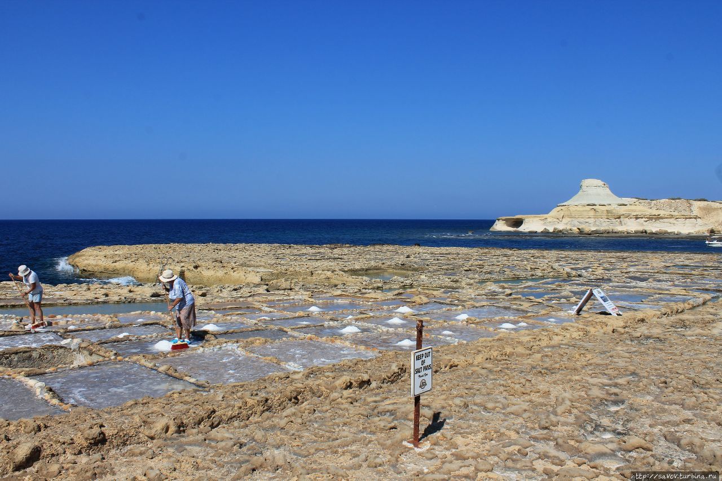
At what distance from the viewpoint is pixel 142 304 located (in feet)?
49.6

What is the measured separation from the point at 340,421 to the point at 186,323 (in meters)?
4.26

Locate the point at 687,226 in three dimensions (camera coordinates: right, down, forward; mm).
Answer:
(43444, -1802, 70062)

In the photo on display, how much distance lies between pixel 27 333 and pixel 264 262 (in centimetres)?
1810

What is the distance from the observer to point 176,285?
869 centimetres

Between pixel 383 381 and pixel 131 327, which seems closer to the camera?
pixel 383 381

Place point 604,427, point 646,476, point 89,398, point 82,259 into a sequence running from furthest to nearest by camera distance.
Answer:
point 82,259 → point 89,398 → point 604,427 → point 646,476

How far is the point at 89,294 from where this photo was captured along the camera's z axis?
16.2 m

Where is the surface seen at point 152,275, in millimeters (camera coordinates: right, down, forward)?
(-10112, 1697, 25531)

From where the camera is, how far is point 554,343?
895 centimetres

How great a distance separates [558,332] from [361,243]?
46646 mm

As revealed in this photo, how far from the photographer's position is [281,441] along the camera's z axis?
493 centimetres

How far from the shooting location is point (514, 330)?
10750mm

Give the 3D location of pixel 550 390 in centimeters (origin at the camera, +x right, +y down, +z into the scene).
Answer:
(224, 178, 624)

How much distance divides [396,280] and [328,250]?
1993 cm

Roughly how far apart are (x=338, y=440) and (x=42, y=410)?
3.35m

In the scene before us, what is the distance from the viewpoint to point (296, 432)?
5.12 meters

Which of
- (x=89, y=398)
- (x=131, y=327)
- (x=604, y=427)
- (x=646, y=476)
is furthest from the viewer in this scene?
(x=131, y=327)

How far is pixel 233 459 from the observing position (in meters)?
4.54

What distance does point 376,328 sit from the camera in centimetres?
1064

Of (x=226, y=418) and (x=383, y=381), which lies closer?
(x=226, y=418)

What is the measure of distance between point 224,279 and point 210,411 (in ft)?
58.9

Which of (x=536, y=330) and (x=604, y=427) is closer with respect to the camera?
(x=604, y=427)
